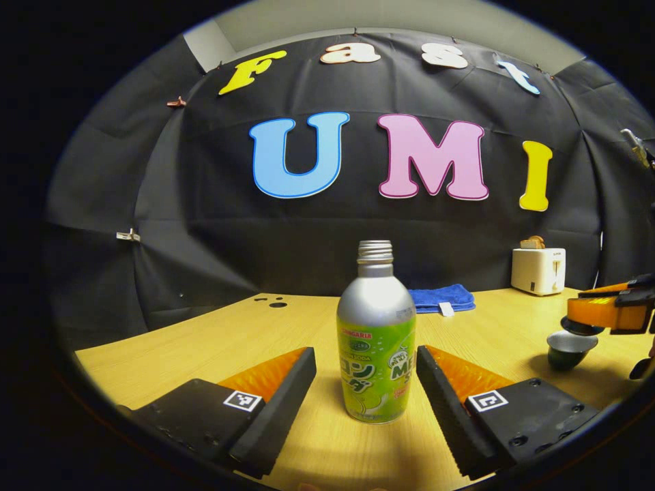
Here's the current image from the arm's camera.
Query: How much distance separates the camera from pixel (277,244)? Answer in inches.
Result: 25.0
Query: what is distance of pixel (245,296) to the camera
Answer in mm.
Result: 674
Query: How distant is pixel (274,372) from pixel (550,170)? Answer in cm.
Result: 99.4
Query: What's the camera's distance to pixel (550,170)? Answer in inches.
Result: 17.5
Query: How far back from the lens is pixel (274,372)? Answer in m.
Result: 0.111
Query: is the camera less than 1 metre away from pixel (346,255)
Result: Yes
